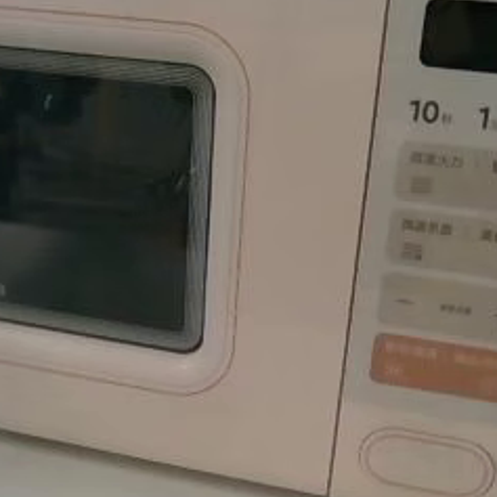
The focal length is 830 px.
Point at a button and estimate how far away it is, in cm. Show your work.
Location: (451, 468)
Endpoints: (361, 450), (493, 476)
Size in the image = √((493 − 361)² + (476 − 450)²) = 135 px
True size ≈ 5.7 cm
Depth = focal length × true size ÷ size in the image = 830 × 5.7 ÷ 135 = 35.0 cm
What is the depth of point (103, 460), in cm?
41.6
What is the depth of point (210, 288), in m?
0.357
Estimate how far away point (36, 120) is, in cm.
35.1
